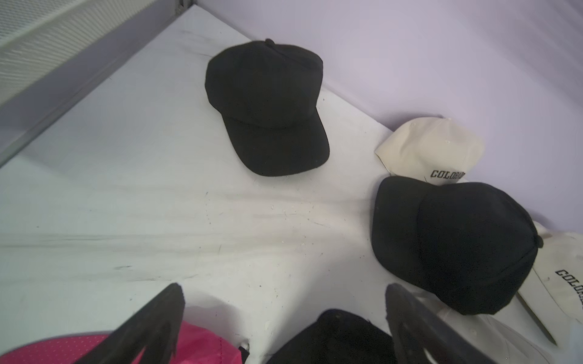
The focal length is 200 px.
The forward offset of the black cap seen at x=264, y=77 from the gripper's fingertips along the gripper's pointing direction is 27 centimetres.
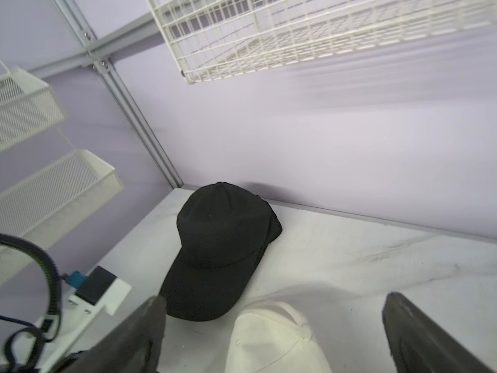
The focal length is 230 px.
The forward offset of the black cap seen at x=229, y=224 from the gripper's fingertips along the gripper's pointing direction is 25 centimetres.
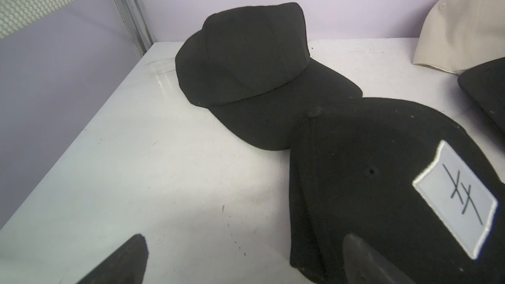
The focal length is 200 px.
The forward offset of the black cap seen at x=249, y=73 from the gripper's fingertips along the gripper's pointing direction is 18 centimetres.
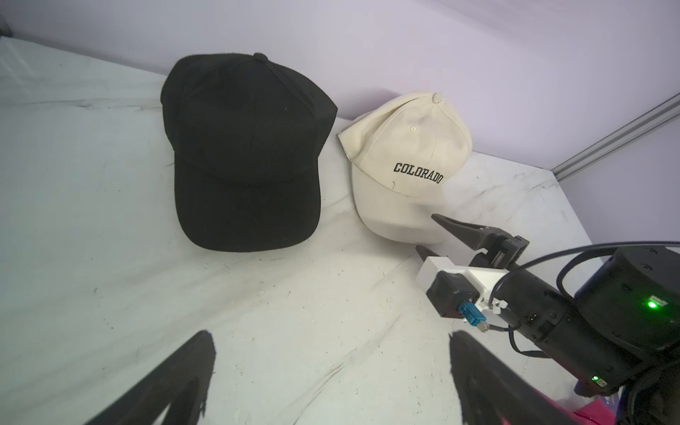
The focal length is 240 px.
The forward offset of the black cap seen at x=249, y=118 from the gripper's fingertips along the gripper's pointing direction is 20 centimetres.
